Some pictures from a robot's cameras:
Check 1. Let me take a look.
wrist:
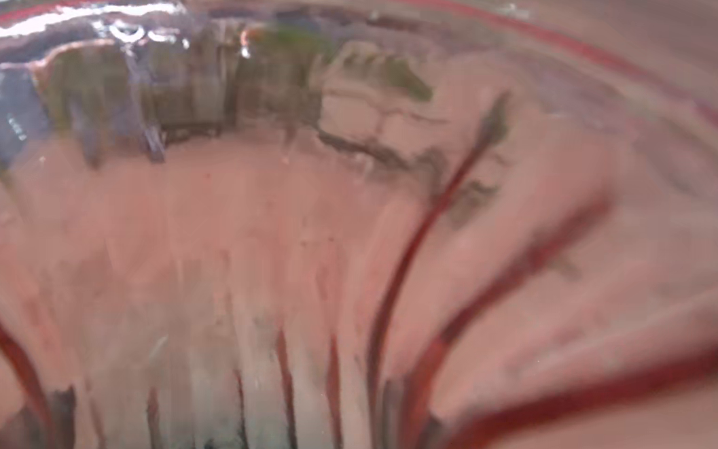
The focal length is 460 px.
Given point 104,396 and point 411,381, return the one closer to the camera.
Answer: Point 104,396
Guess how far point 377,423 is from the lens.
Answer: 111 mm
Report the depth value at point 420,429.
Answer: 114 mm
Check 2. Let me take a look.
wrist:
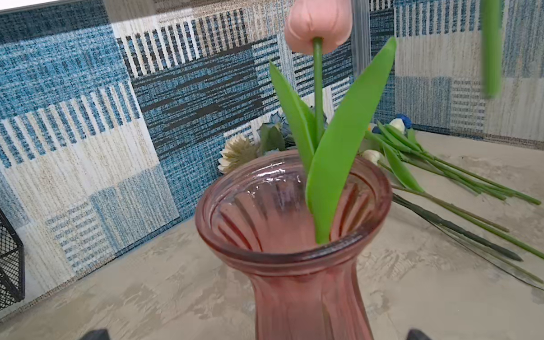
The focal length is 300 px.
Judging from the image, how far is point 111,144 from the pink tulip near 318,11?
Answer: 431 mm
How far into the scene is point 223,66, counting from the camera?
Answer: 587 mm
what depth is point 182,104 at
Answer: 546 mm
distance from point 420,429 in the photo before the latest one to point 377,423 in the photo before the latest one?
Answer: 10 mm
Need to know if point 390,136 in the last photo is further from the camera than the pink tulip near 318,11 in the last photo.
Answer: Yes
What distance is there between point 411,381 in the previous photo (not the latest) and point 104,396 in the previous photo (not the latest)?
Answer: 74 mm
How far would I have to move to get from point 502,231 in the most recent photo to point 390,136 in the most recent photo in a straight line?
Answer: 278 mm
